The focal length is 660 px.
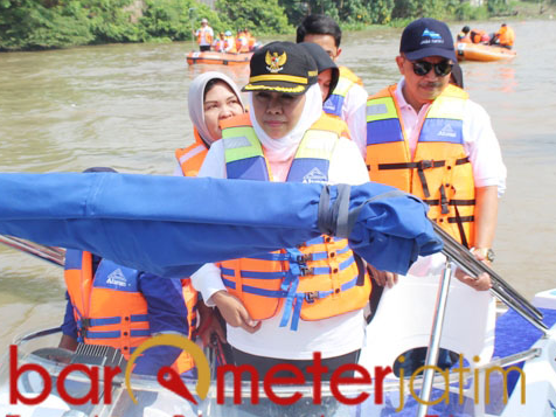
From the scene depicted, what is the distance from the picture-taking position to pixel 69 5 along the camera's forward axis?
95.6 feet

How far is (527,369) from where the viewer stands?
2.21 meters

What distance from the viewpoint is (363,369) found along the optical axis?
1.88 meters

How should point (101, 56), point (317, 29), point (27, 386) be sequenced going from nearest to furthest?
point (27, 386), point (317, 29), point (101, 56)

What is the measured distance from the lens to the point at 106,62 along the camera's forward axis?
918 inches

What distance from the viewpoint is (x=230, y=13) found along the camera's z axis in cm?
3686

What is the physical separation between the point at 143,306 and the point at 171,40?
31.5 m

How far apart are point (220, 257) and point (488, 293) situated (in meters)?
1.37

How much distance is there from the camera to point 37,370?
1.87 m

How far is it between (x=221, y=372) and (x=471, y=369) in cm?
72

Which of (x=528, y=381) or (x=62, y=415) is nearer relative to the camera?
(x=62, y=415)

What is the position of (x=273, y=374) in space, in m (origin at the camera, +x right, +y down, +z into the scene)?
(-0.01, 0.50, 2.00)

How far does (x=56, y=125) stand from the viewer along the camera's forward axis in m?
11.8

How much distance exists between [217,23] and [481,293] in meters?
34.4

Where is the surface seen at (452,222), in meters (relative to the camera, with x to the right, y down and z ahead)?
(0.74, 0.06, 2.87)

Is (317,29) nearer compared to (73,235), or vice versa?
(73,235)

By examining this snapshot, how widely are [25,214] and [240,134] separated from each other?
0.89m

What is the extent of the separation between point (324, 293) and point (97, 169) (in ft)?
3.19

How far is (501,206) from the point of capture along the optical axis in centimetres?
714

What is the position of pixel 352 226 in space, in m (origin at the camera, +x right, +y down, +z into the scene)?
(0.16, 0.04, 1.44)

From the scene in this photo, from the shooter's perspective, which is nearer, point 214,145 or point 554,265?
point 214,145

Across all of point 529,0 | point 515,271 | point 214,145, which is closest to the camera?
point 214,145

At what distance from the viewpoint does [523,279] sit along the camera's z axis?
5.40 m
